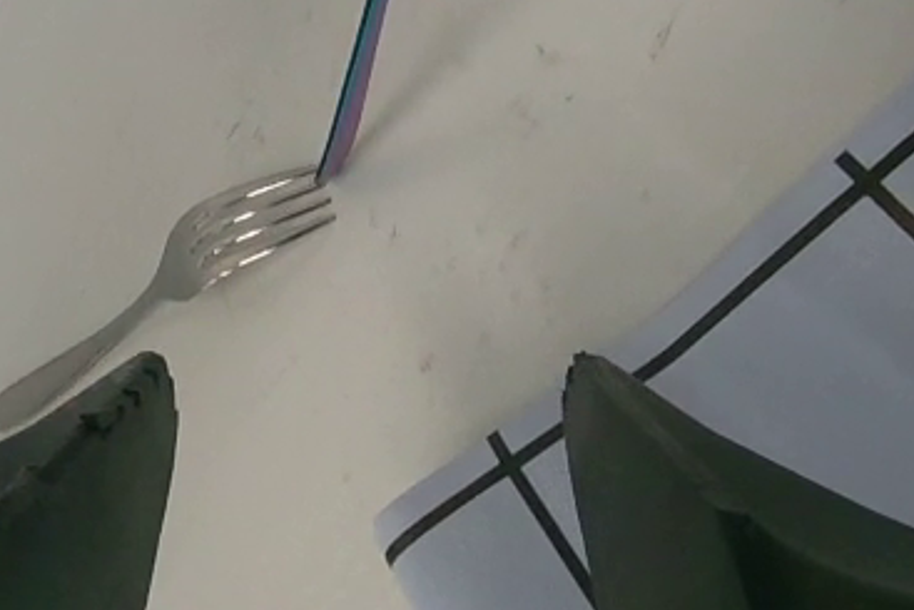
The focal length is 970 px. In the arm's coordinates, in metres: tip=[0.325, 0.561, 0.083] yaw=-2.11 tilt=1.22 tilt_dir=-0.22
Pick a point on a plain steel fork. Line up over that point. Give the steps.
Plain steel fork: at (165, 285)
Going straight down, the gripper lands at: (545, 399)
Offset right in the image ~ -0.130 m
Offset up in the image ~ 0.040 m
Image right, in the arm's axes = (cos(yaw), sin(yaw)) = (cos(-2.11), sin(-2.11)) = (-0.513, -0.858)
Image up, in the arm's axes = (-sin(yaw), cos(yaw)) = (0.858, -0.513)
Move = offset right * image right + offset up * image up = -0.130 * (-0.513, -0.858) + 0.040 * (0.858, -0.513) = (0.101, 0.091) m
Target = tip + move = (0.325, 0.561) + (0.101, 0.091) = (0.426, 0.652) m
Length of the move = sqrt(0.101**2 + 0.091**2) = 0.136 m
Lined up before the move (within 0.02 m)? 0.136 >= 0.02, so no
